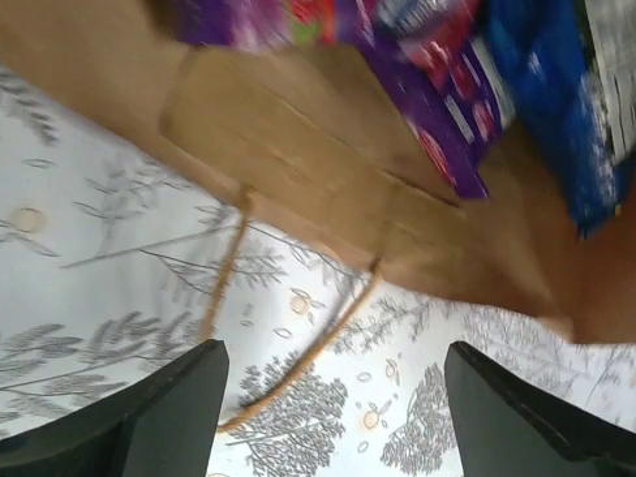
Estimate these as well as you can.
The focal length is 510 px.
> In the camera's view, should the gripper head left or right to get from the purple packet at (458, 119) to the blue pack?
right
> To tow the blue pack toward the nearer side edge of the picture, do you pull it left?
no
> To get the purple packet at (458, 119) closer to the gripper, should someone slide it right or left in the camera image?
left
